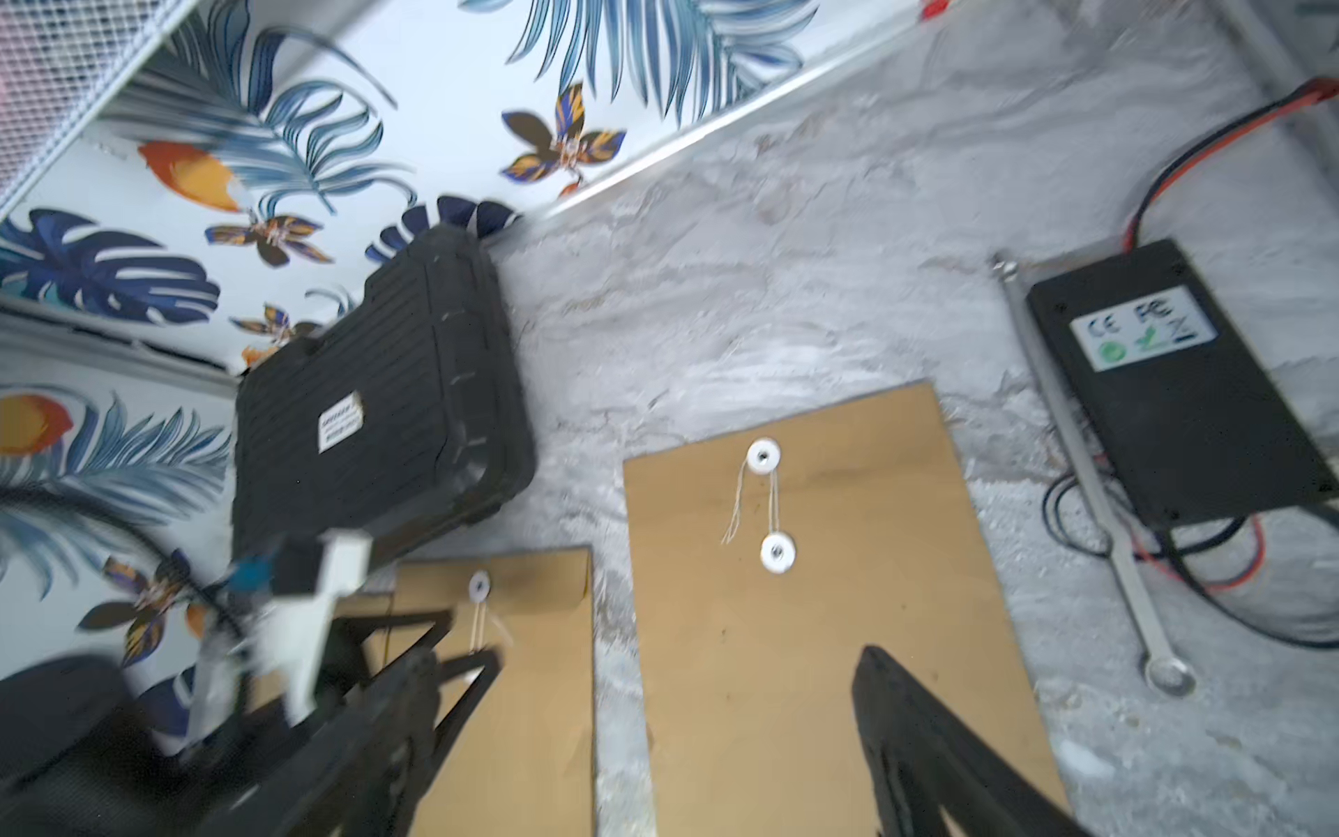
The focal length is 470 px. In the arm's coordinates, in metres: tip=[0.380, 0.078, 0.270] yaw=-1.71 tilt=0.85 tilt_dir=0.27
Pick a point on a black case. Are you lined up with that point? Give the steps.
Black case: at (434, 463)
Spot straight below the gripper: (809, 597)
Gap right in the picture: about -0.287 m
Gap up in the picture: about 0.094 m
Picture right, in the arm's axes = (cos(yaw), sin(yaw)) = (cos(-1.71), sin(-1.71)) = (-0.139, -0.990)
Picture up, in the arm's axes = (-sin(yaw), cos(yaw)) = (0.990, -0.139)
Move = gap right * picture right + gap up * picture up = -0.287 * (-0.139, -0.990) + 0.094 * (0.990, -0.139) = (0.133, 0.271) m
Target = tip + move = (0.380, 0.078) + (0.133, 0.271) = (0.513, 0.349) m
Length of the move = sqrt(0.133^2 + 0.271^2) = 0.302 m
Lined up (within 0.02 m)? 0.302 >= 0.02, so no
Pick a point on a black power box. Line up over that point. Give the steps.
Black power box: at (1201, 411)
Spot straight below the gripper: (809, 597)
Gap right in the picture: about 0.207 m
Gap up in the picture: about 0.093 m
Picture right, in the arm's axes = (cos(yaw), sin(yaw)) = (cos(-1.71), sin(-1.71)) = (-0.139, -0.990)
Picture up, in the arm's axes = (-sin(yaw), cos(yaw)) = (0.990, -0.139)
Move = gap right * picture right + gap up * picture up = 0.207 * (-0.139, -0.990) + 0.093 * (0.990, -0.139) = (0.063, -0.218) m
Target = tip + move = (0.380, 0.078) + (0.063, -0.218) = (0.443, -0.140) m
Length of the move = sqrt(0.063^2 + (-0.218)^2) = 0.227 m
Lined up to begin with (within 0.02 m)? 0.227 >= 0.02, so no
